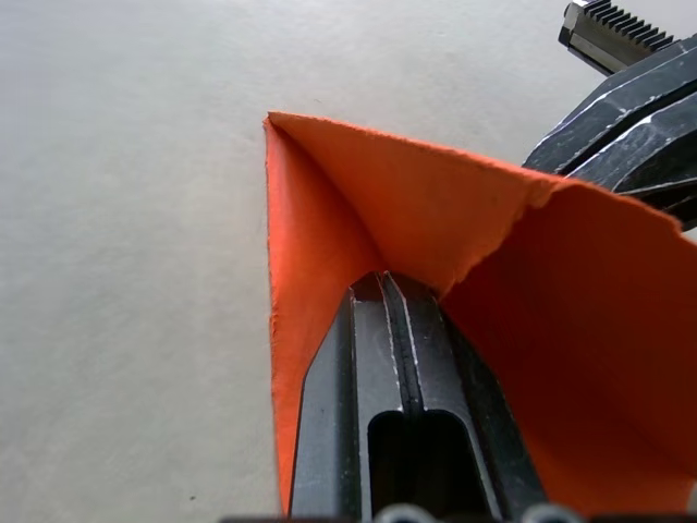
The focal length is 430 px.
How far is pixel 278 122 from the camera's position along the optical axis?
121 millimetres

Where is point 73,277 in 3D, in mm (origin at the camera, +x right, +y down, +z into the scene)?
(-61, 4, 93)

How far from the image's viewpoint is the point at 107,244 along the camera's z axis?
99 mm

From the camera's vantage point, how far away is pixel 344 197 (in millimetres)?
105

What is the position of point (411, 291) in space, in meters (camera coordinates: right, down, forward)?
(0.011, 0.006, 0.075)

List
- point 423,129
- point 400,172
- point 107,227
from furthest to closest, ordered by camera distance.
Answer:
1. point 423,129
2. point 107,227
3. point 400,172

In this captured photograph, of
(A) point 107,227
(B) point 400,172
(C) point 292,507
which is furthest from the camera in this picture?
(A) point 107,227

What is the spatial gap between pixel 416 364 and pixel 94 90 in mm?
120

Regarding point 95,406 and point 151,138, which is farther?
point 151,138

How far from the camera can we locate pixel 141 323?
9.2 centimetres

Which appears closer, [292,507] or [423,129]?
[292,507]

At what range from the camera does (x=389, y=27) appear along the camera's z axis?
0.604ft

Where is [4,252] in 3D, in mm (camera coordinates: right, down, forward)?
(-75, -1, 93)

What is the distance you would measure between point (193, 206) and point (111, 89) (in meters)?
0.048

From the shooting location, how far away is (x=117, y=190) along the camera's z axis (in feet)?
0.350

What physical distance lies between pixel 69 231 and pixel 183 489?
0.063 meters

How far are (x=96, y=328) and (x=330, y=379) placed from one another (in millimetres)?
57

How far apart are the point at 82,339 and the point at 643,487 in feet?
0.379

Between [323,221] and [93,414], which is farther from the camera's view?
[323,221]

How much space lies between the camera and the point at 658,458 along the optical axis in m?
0.083

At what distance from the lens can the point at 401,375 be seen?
0.060 m

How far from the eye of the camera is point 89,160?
10.9 cm

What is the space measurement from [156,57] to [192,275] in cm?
8.0
